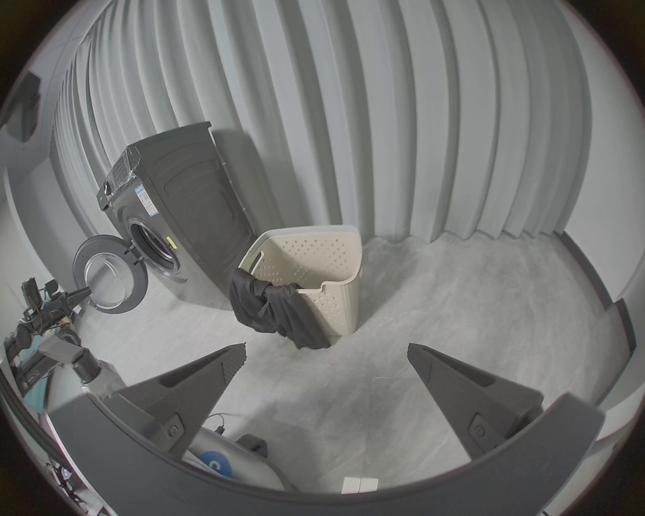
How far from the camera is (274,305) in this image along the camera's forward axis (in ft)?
1.570

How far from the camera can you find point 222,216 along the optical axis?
694 millimetres

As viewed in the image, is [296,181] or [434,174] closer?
[434,174]

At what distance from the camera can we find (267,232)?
65.2 cm

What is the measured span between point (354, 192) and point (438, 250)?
1.885ft

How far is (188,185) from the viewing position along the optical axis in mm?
514

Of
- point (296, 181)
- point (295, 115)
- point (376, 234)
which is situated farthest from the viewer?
point (376, 234)

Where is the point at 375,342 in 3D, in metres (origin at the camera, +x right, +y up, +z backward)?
(0.199, -0.322, -0.602)

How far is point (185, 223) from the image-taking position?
51.5 centimetres

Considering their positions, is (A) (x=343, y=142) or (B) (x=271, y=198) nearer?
(A) (x=343, y=142)

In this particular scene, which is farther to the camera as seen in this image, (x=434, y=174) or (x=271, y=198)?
(x=271, y=198)

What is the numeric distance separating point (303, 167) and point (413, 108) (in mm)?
570

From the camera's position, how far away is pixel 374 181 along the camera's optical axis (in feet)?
2.656

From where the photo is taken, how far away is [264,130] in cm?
66.0

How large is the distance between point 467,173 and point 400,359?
90.5 centimetres

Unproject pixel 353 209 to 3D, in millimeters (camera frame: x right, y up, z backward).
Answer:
(158, 246, -883)

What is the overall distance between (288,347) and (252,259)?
379 mm

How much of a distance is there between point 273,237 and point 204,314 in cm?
65.9

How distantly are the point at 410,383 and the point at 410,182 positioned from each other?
33.03 inches

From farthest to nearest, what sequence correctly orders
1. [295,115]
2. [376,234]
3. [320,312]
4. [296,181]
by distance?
[376,234] → [296,181] → [295,115] → [320,312]

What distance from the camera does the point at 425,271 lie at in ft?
2.600

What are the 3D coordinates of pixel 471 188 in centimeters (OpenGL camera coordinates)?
(76.2, 35.0, -68.9)

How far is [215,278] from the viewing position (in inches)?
25.69
